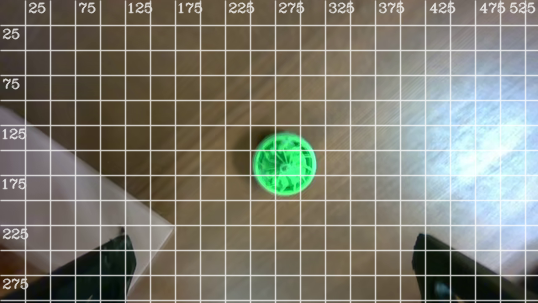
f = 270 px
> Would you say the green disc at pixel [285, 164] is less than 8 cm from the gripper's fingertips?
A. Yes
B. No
B
